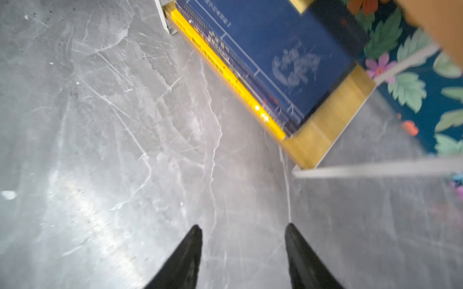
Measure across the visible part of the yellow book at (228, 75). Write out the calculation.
Actual span ≈ 20.8 cm
Edges: (172, 11), (283, 138)
Span in pixels = √((283 − 172)² + (138 − 11)²) = 169 px
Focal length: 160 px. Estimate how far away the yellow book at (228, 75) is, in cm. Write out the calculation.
Depth = focal length × actual span / span in pixels = 160 × 20.8 / 169 = 19.7 cm
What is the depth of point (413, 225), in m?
0.28
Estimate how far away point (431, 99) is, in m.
0.29
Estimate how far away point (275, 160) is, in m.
0.25
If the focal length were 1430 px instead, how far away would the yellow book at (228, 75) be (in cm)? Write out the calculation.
Depth = focal length × actual span / span in pixels = 1430 × 20.8 / 169 = 176.0 cm
